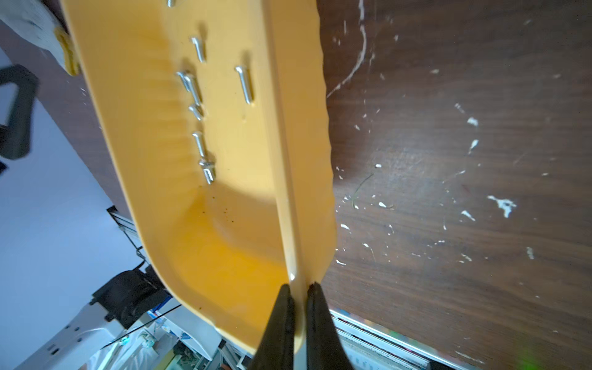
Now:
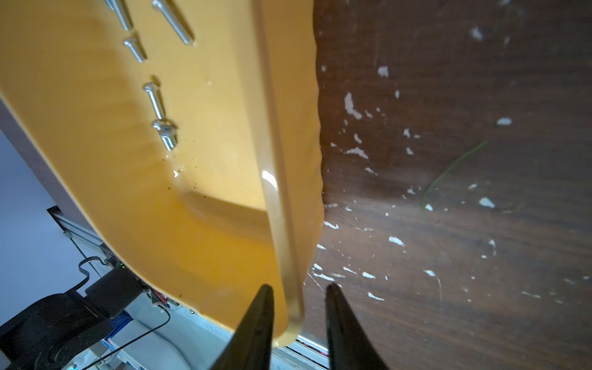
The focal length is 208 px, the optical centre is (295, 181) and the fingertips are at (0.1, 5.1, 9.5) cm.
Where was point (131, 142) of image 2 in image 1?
[178, 171]
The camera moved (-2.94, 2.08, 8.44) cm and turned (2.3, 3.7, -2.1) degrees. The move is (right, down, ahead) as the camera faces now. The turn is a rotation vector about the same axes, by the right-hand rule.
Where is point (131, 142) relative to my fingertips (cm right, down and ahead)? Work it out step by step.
In image 1: (178, 171)
Lens distortion: small
With the camera's turn undone = (178, 171) rotated by (-2.3, -3.7, 2.1) degrees = (160, 174)
Shift in y = 174 − 142 = 32 px
Pixels from centre = 174 − 181 = -7 px
Depth = (focal length × move down − pixels from centre × move ahead) ÷ shift = (208 × 2.08 − (-7) × 8.44) ÷ 32 = (432.64 − (-59.08)) ÷ 32 = 491.72 ÷ 32 = 15.4 cm
Right of the camera ≈ -12.2 cm
Down from the camera ≈ -2.7 cm
Offset = (right, down, depth) − fingertips = (-12.2, -2.7, 15.4) − (0.1, 5.1, 9.5) = (-12.3, -7.8, 5.9) cm
If I closed now, would that point be between the fingertips? no
